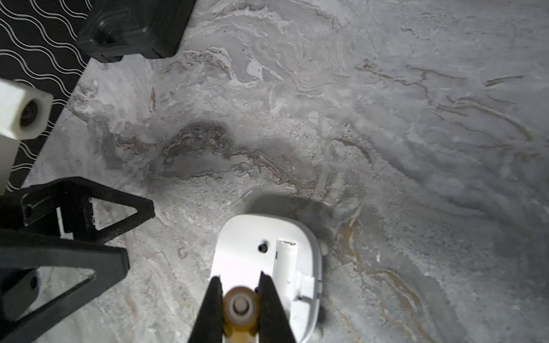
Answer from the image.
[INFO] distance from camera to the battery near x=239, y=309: 7.6 cm
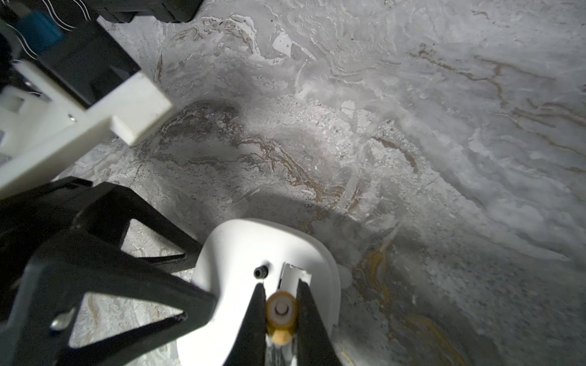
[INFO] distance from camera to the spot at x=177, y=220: 19.5 cm
